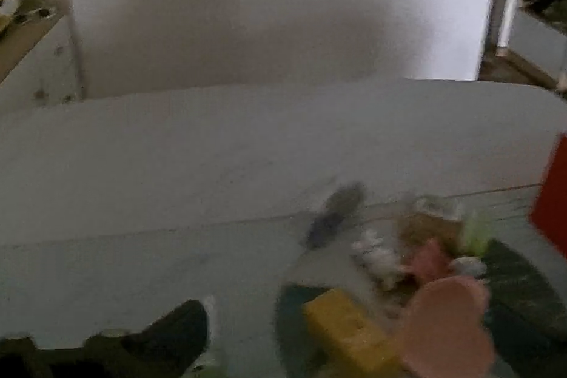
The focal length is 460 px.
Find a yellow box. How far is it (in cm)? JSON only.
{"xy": [363, 352], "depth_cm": 28.7}
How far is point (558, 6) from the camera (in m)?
2.624
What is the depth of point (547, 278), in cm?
39.6
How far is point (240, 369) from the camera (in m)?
0.302
